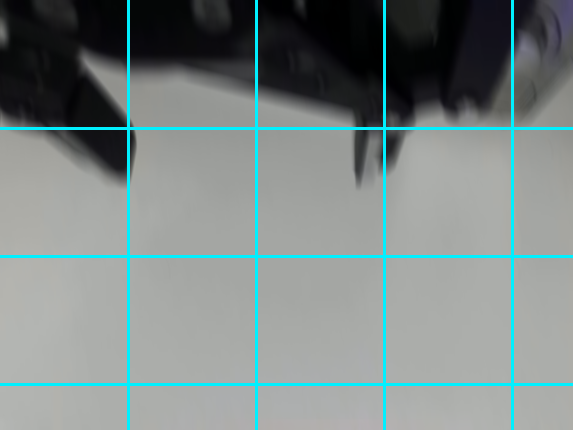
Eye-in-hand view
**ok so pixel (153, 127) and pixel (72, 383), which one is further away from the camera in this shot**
pixel (153, 127)

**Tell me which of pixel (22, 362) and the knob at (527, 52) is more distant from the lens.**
pixel (22, 362)

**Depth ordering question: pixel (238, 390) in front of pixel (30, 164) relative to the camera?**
yes

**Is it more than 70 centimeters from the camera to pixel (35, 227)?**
no

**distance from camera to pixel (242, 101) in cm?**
about 31.8 centimeters

